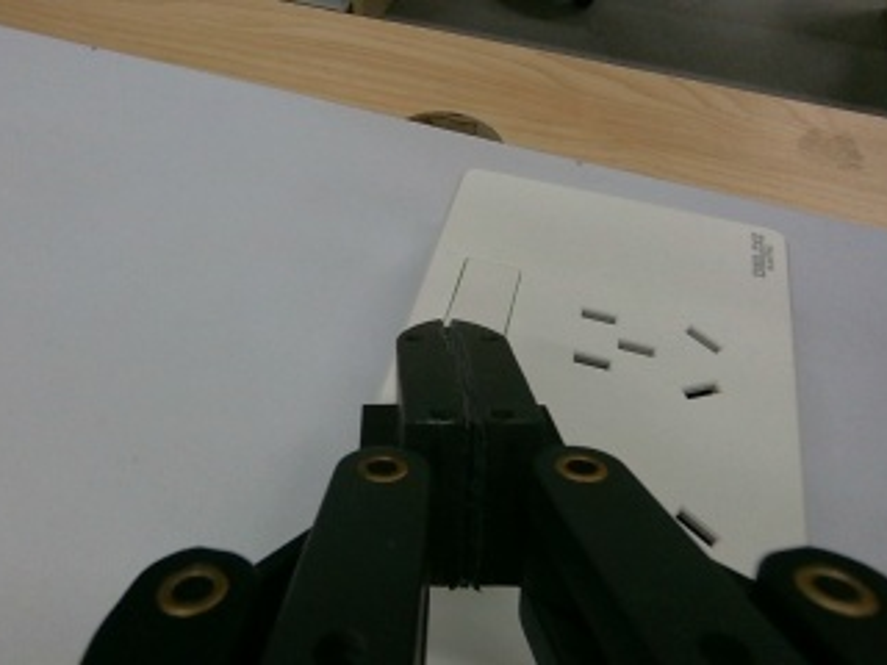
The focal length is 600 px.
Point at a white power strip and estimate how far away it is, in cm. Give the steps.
Pixel: (630, 292)
Opposite edges: (467, 180), (796, 434)
Apparent size = sqrt((796 - 467)**2 + (434 - 180)**2) = 416 px
Real size ~ 9.8 cm
Depth = focal length * real size / apparent size = 600 * 9.8 / 416 = 14.1 cm
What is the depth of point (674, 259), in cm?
14.9
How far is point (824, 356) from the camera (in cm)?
16.1
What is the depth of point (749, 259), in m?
0.15
